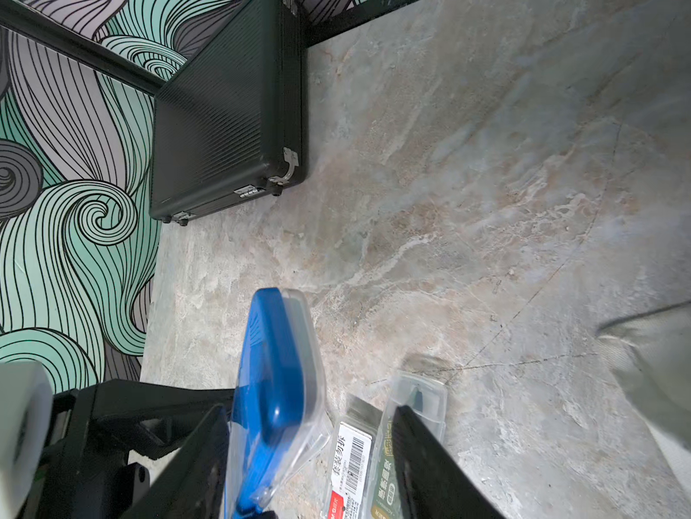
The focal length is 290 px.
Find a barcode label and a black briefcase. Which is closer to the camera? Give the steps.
Barcode label: pixel (353, 446), depth ≈ 24.8 cm
Black briefcase: pixel (229, 107), depth ≈ 34.0 cm
Depths: 24.8 < 34.0
Closer to the camera: barcode label
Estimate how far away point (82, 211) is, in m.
0.545
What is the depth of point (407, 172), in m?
0.257
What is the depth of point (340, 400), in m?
0.278
